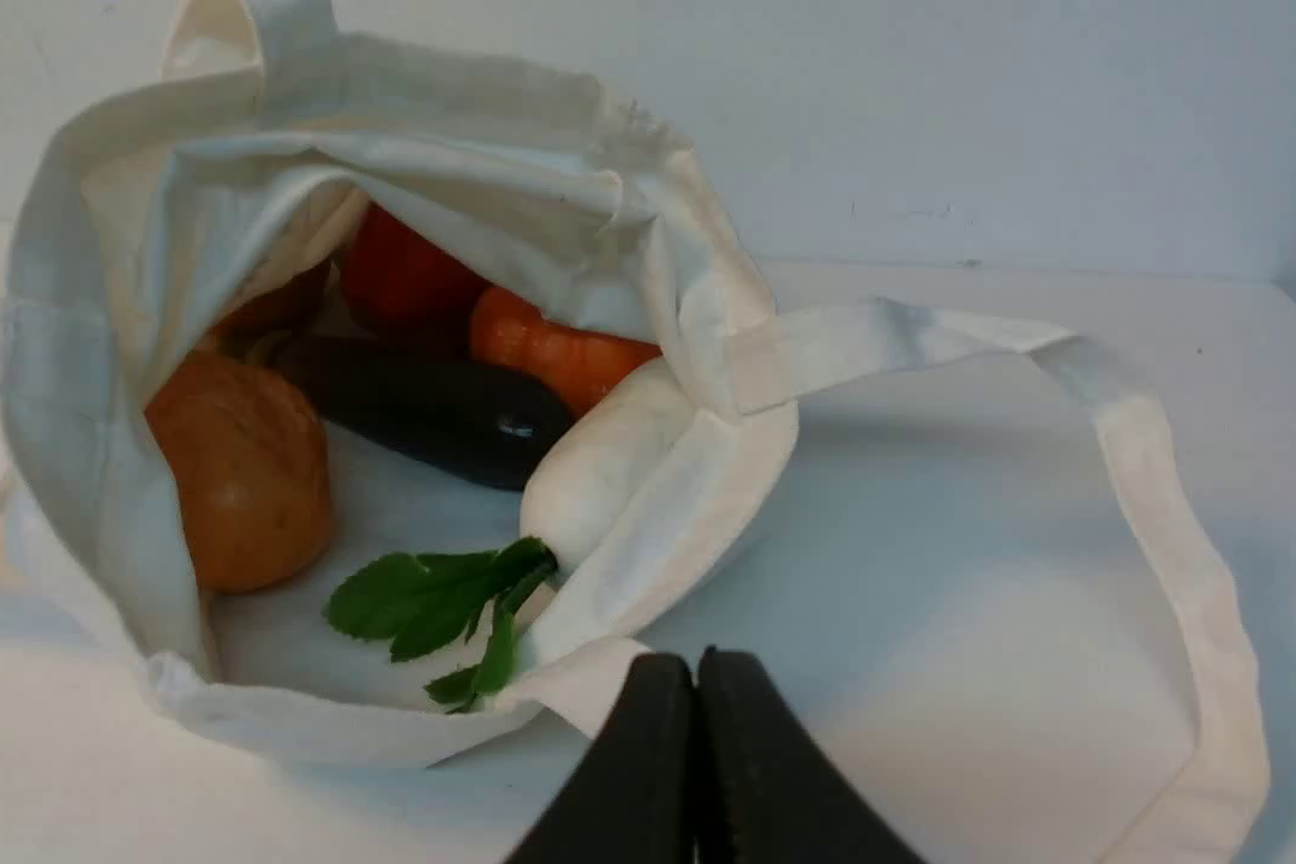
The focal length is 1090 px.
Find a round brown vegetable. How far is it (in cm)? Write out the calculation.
Position in the image: (234, 421)
Opposite edges: (213, 355), (284, 579)
Span in the image = sqrt((284 - 213)^2 + (579 - 355)^2) = 235 px
Real span ≈ 7.3 cm
Depth = focal length * real span / span in the image = 1090 * 7.3 / 235 = 33.9 cm
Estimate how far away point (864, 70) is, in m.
0.517
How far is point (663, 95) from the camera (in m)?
0.524
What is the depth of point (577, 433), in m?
0.361
